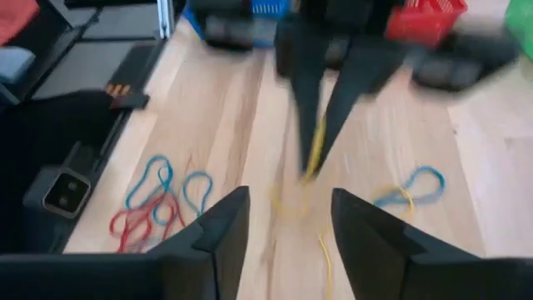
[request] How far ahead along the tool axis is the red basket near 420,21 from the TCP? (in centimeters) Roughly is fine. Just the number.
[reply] 28
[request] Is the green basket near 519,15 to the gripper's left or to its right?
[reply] right
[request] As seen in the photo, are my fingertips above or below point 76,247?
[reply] above
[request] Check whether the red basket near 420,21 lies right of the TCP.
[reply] yes
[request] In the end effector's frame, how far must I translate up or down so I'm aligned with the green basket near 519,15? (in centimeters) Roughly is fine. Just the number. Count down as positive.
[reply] -10
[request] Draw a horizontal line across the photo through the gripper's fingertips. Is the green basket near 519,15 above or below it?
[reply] above
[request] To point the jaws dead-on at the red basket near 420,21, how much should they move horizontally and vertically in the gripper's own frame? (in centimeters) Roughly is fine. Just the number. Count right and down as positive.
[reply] [18, -9]
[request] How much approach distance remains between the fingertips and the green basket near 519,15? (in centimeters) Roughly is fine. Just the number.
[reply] 29
